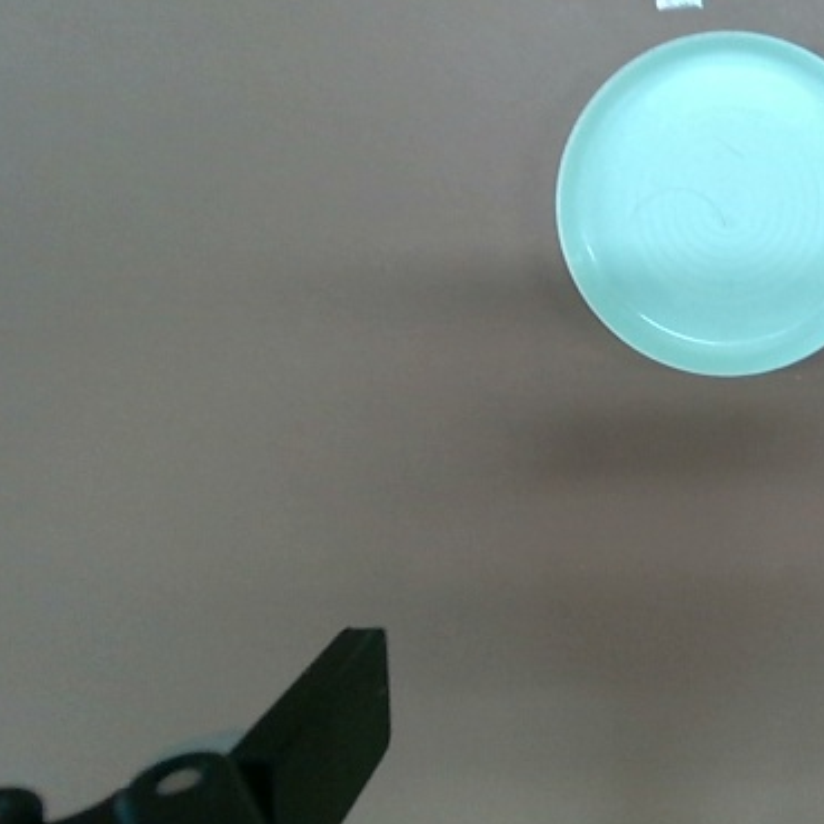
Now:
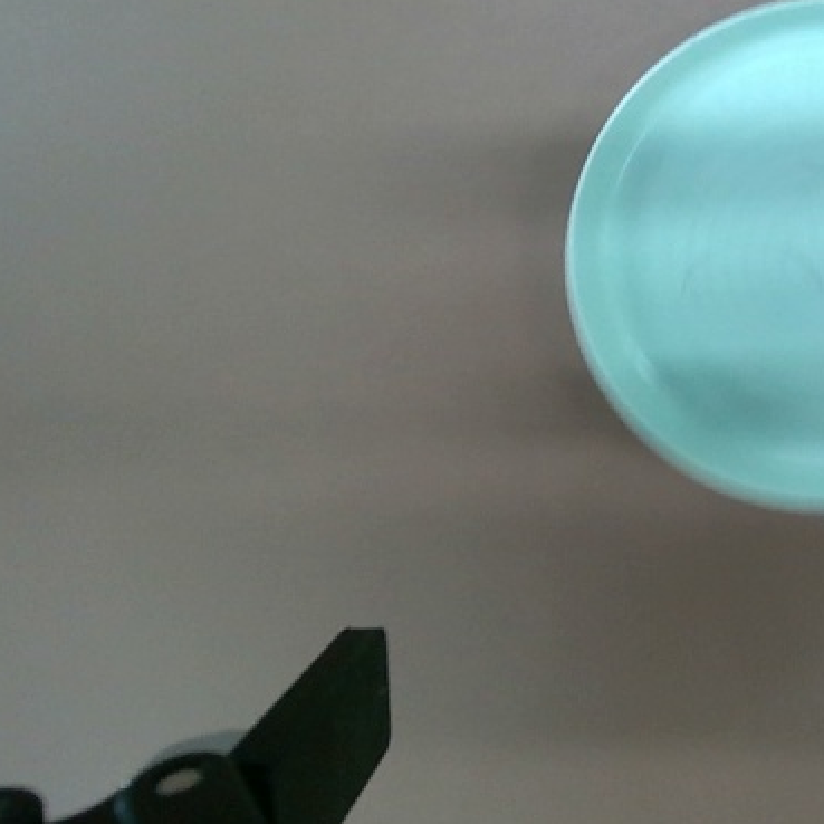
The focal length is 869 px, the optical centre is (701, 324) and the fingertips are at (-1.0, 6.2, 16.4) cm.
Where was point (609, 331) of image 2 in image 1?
[577, 242]
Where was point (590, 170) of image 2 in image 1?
[578, 130]
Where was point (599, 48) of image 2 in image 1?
[590, 52]
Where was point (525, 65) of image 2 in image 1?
[540, 60]
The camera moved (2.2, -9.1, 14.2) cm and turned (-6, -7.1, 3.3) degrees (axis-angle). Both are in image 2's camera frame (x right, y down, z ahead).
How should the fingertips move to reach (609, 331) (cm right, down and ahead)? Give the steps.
Same point in image 1: (577, 242)
Lens distortion: small
Without the rotation = (577, 242) rotated by (6, 7.1, -3.3) degrees = (677, 154)
Disparity in y = 154 − 331 = -177 px
Pixels from centre = 154 − 324 = -170 px
Depth = (focal length × move down − pixels from centre × move ahead) ÷ disparity = (869 × (-9.1) − (-170) × 14.2) ÷ (-177) = (-7907.9 − (-2414)) ÷ (-177) = -5493.9 ÷ (-177) = 31.0 cm
Right of the camera = (x − centre x) × depth ÷ focal length = (609 − 701) × 31.0 ÷ 869 = -3.3 cm
Down from the camera = (y − centre y) × depth ÷ focal length = (331 − 324) × 31.0 ÷ 869 = 0.2 cm
Offset = (right, down, depth) − fingertips = (-3.3, 0.2, 31.0) − (-1.0, 6.2, 16.4) = (-2.3, -6.0, 14.6) cm
Between the fingers? no
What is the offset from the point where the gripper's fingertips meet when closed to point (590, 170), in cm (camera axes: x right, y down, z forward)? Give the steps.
Same point in image 1: (578, 130)
Lens distortion: small
Without the rotation = (578, 130) rotated by (6, 7.1, -3.3) degrees = (671, 39)
Disparity in y = 39 − 170 = -131 px
Pixels from centre = 39 − 324 = -285 px
Depth = (focal length × move down − pixels from centre × move ahead) ÷ disparity = (869 × (-9.1) − (-285) × 14.2) ÷ (-131) = (-7907.9 − (-4047)) ÷ (-131) = -3860.9 ÷ (-131) = 29.5 cm
Right of the camera = (x − centre x) × depth ÷ focal length = (590 − 701) × 29.5 ÷ 869 = -3.8 cm
Down from the camera = (y − centre y) × depth ÷ focal length = (170 − 324) × 29.5 ÷ 869 = -5.2 cm
Offset = (right, down, depth) − fingertips = (-3.8, -5.2, 29.5) − (-1.0, 6.2, 16.4) = (-2.8, -11.4, 13.1) cm
Between the fingers? no
